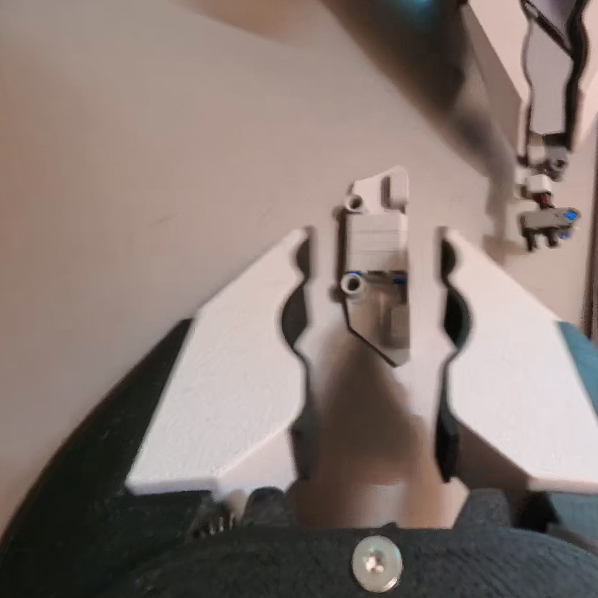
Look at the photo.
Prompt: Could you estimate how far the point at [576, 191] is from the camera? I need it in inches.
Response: 8

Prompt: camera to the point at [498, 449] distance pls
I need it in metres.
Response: 0.06

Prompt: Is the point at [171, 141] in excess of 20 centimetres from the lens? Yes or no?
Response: no

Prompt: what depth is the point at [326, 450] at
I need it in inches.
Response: 6

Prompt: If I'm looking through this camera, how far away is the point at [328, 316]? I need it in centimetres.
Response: 15

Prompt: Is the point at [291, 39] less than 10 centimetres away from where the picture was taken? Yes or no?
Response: no

